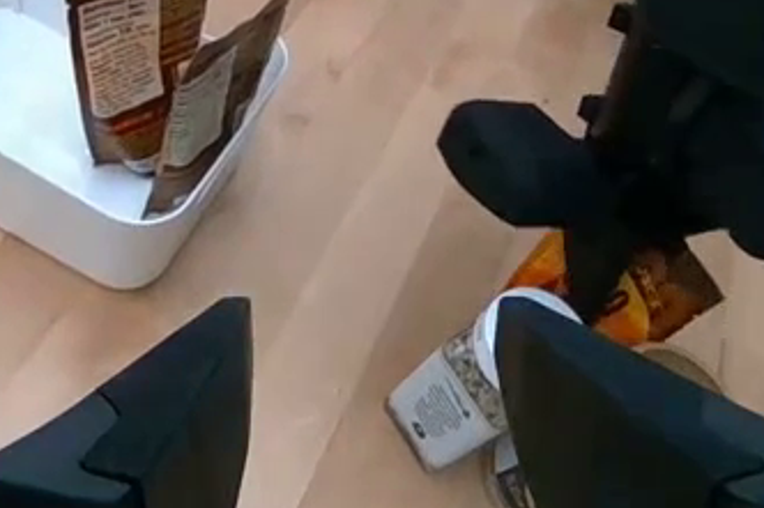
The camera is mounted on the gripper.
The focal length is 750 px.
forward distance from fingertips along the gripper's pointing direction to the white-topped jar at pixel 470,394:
0.165 m
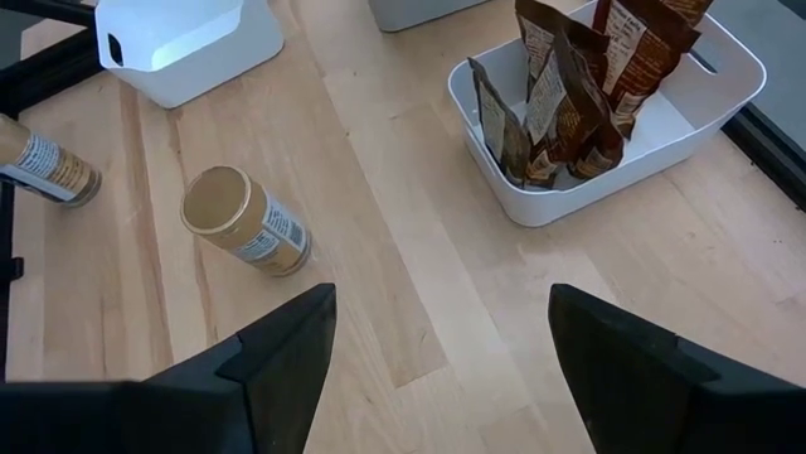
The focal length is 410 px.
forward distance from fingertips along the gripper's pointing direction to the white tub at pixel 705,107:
0.248 m
